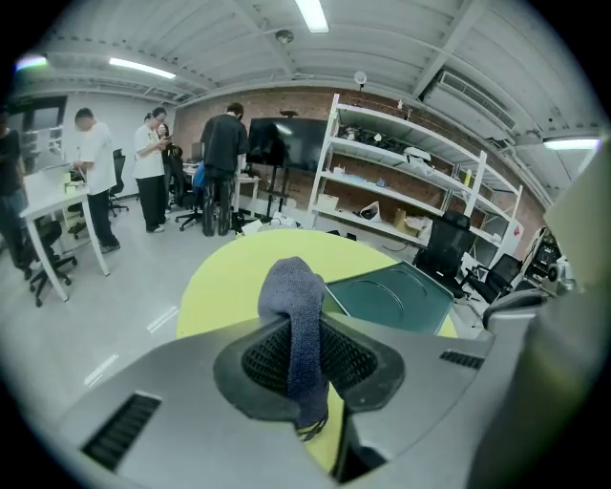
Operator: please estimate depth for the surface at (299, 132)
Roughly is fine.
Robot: 1.8 meters
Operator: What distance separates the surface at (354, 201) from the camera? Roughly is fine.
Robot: 2.4 meters
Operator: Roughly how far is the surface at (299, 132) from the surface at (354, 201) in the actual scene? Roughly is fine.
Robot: 1.4 meters
